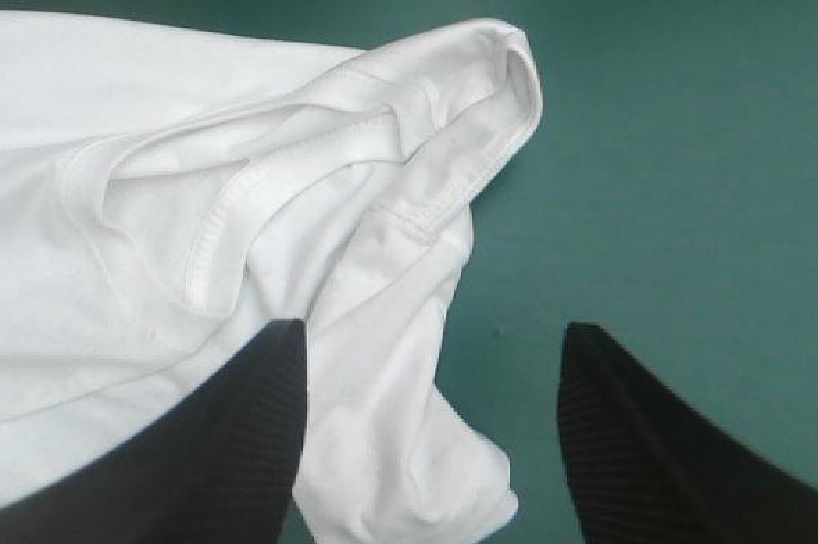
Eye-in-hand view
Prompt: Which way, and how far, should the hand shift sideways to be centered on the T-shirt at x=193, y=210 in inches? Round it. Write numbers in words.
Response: left: five inches

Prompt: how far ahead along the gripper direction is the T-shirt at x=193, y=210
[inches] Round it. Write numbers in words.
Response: eight inches

